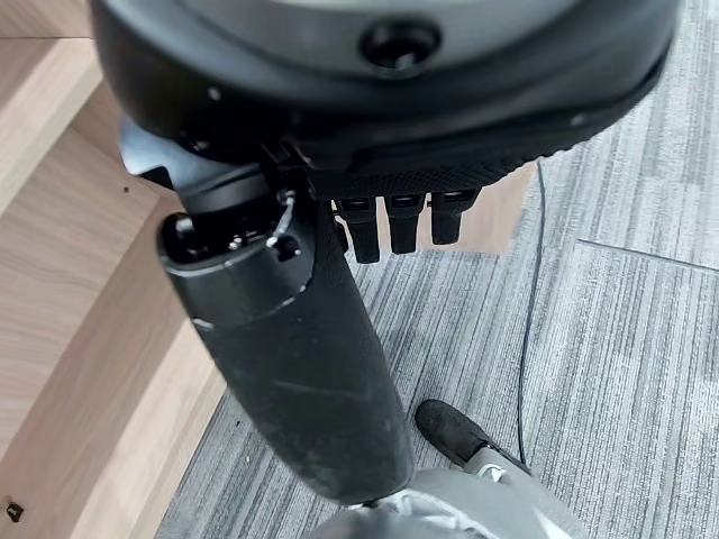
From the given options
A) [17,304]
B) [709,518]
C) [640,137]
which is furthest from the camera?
[640,137]

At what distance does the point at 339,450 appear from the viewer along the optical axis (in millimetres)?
107

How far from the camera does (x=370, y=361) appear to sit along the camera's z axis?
0.324ft

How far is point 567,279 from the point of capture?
59.5cm

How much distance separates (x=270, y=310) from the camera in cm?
7.7

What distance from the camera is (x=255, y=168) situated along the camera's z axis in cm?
6.7

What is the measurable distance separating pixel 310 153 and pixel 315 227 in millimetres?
21

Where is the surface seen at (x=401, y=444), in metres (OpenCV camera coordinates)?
(0.015, 0.058, 0.119)

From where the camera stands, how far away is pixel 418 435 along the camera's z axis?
0.565m

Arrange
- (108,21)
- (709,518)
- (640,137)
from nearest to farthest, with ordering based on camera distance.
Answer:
(108,21), (709,518), (640,137)

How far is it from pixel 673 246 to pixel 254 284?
748 millimetres

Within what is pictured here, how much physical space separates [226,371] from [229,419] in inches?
25.14

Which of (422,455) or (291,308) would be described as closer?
(291,308)

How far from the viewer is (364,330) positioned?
97 millimetres

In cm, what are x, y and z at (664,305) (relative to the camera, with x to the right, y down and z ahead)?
(48.9, 4.2, 54.4)

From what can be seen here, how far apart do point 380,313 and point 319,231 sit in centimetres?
58.4

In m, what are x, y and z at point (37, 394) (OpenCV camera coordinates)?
(-0.595, 0.214, 0.626)

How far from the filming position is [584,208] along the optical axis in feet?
2.082

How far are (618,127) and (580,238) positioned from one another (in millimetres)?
268

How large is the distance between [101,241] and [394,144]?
30.82 inches

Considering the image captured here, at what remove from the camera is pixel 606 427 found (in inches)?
19.87

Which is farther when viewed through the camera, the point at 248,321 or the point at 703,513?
the point at 703,513

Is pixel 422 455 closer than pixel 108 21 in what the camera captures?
No
